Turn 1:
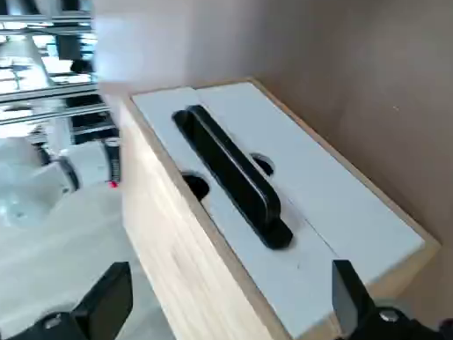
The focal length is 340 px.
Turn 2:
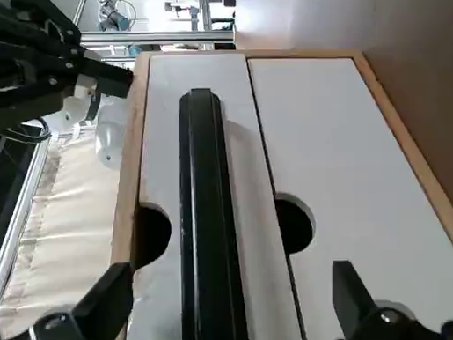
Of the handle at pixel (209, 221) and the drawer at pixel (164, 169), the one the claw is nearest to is the handle.
